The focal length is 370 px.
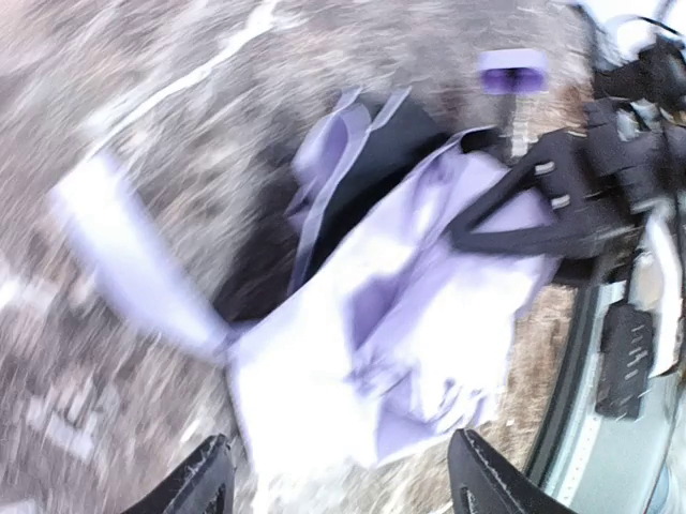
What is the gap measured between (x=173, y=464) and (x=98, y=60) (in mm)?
210

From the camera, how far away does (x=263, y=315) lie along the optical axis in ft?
0.574

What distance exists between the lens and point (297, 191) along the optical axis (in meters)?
0.188

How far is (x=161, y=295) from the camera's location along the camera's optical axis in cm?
14.7

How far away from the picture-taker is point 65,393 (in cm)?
13.1

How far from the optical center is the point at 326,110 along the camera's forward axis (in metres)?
0.200

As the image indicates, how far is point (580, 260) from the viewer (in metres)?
0.175

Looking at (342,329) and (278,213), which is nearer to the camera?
(342,329)

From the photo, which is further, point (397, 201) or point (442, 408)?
point (397, 201)

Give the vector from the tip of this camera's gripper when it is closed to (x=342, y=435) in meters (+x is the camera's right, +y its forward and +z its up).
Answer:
(0.002, 0.073, -0.032)

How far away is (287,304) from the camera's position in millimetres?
147

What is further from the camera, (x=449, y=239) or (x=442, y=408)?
(x=449, y=239)

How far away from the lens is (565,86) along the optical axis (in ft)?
1.088

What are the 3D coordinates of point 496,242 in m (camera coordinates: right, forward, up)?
(0.077, 0.162, 0.008)

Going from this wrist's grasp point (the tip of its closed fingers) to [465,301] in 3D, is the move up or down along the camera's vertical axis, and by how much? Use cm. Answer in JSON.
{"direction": "up", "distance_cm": 3.5}

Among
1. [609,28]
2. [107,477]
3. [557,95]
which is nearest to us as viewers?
[107,477]

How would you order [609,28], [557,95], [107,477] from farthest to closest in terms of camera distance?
[609,28], [557,95], [107,477]

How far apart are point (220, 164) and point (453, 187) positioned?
12.4cm

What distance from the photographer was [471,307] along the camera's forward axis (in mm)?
156

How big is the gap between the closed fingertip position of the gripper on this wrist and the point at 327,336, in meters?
0.068

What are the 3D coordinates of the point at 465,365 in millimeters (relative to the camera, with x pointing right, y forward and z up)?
(58, 151, -47)

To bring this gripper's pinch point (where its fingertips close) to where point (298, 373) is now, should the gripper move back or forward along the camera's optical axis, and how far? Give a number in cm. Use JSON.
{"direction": "forward", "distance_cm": 6.4}

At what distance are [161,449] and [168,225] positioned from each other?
4.24 inches

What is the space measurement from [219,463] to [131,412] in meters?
0.092

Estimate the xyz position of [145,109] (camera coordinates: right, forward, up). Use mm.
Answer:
(-95, 158, 75)

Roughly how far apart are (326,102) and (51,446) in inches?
9.26

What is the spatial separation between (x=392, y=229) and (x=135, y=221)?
0.411ft
